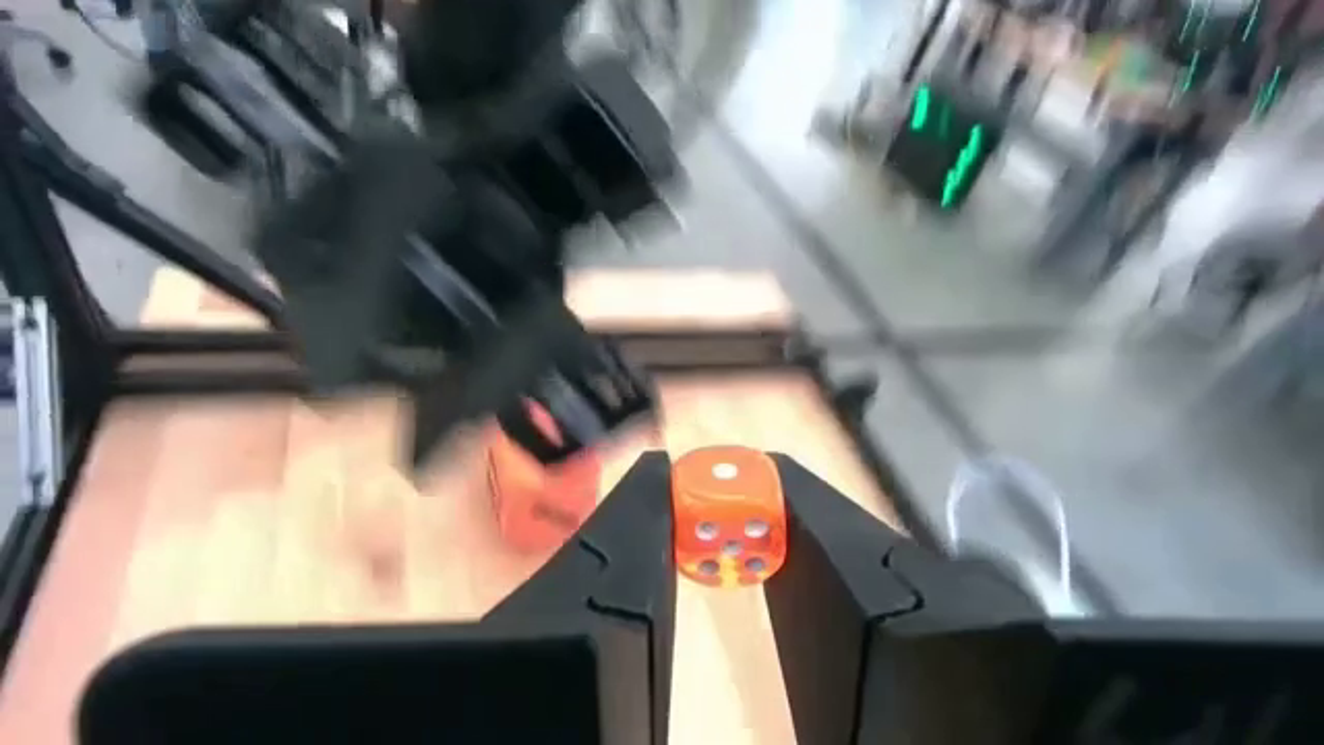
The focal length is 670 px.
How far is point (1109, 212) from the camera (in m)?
3.393
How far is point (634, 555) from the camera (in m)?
0.070
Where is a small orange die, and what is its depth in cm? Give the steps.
Pixel: (725, 505)
Opposite edges: (726, 448), (733, 586)
Apparent size = √((733 − 726)² + (586 − 448)²) = 138 px
Real size ≈ 1.9 cm
Depth = focal length × real size ÷ apparent size = 670 × 1.9 ÷ 138 = 9.2 cm
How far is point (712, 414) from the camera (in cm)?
75.9
